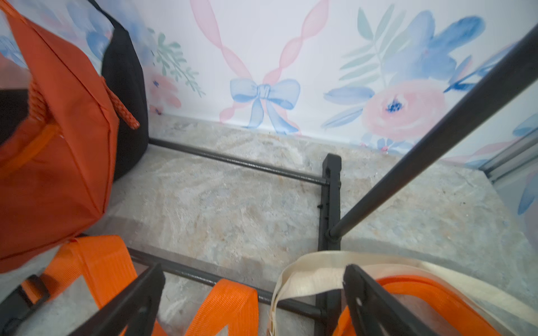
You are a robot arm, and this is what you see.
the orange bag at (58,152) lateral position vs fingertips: left by 257 millimeters
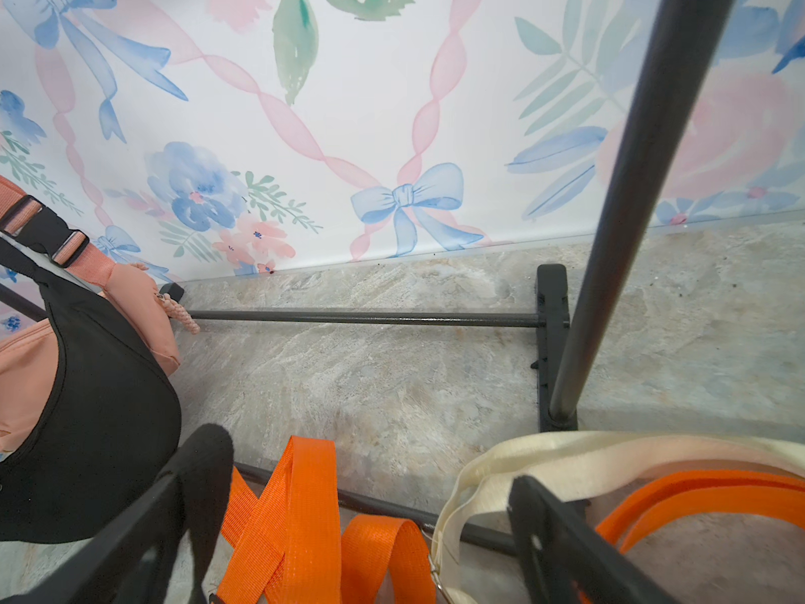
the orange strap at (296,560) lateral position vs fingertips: left by 39 millimeters
